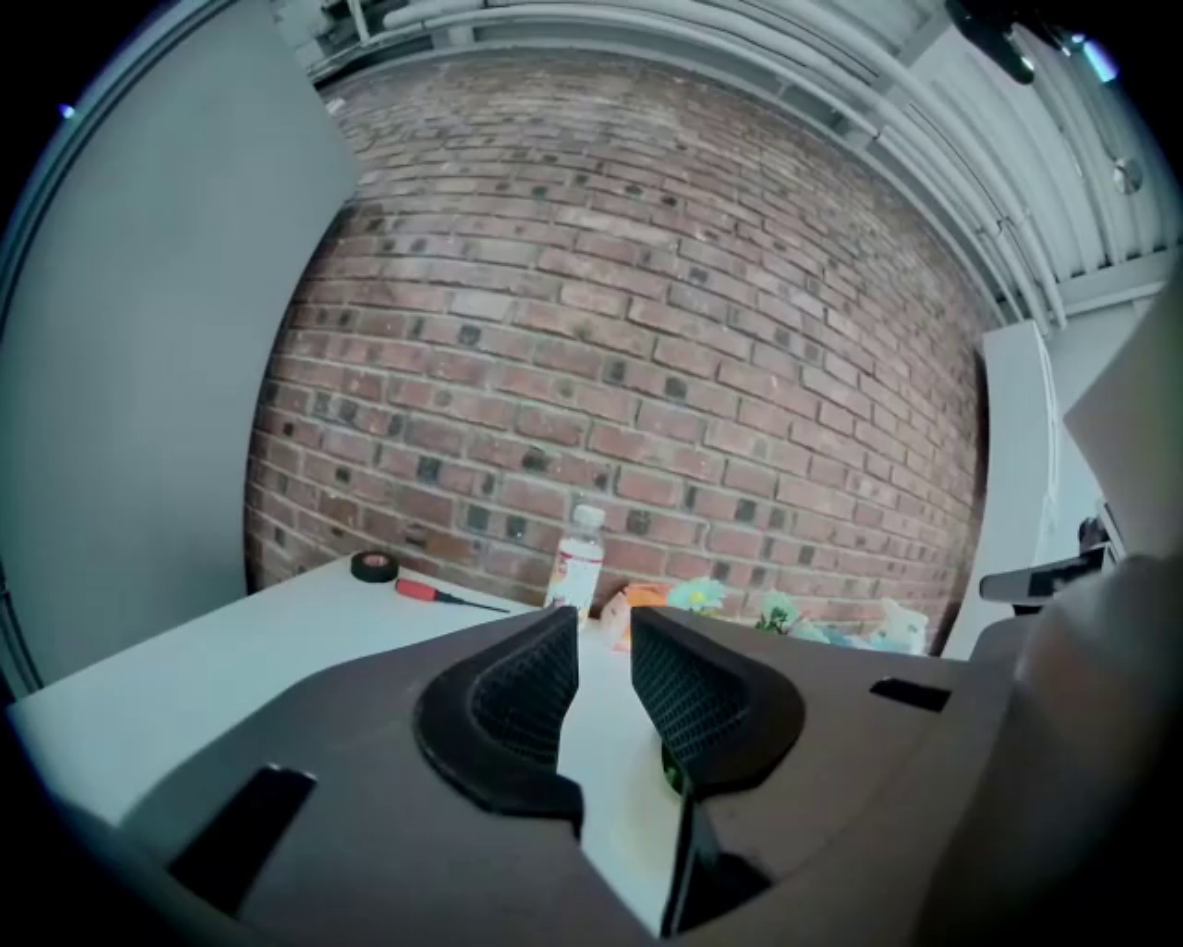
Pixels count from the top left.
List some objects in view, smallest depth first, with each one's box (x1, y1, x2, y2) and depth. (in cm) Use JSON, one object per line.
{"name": "red screwdriver", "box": [396, 579, 508, 614], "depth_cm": 33.0}
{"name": "black tape roll", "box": [351, 551, 399, 583], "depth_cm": 33.3}
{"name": "clear plastic bottle", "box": [545, 505, 604, 629], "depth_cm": 34.9}
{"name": "orange plastic bag", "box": [599, 584, 671, 651], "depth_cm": 37.3}

